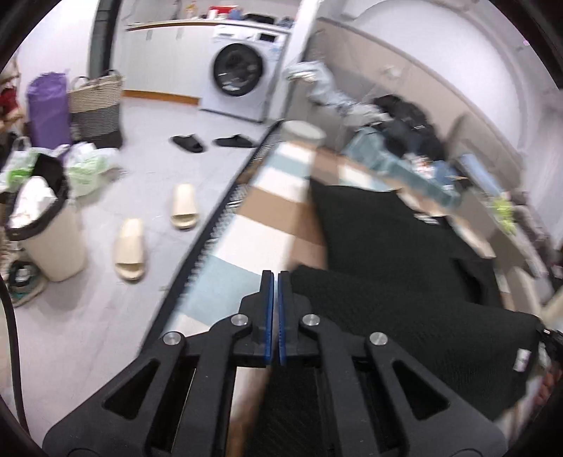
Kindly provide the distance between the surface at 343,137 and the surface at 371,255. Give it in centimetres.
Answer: I get 173.9 cm.
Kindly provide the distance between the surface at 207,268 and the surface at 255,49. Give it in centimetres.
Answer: I get 214.0 cm.
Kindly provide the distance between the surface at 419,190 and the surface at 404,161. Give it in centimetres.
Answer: I get 20.2 cm.
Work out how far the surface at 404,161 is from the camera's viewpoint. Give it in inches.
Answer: Depth: 44.6 in.
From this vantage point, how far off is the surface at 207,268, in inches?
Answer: It's 8.6 in away.
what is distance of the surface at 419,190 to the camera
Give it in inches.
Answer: Its depth is about 44.2 in.
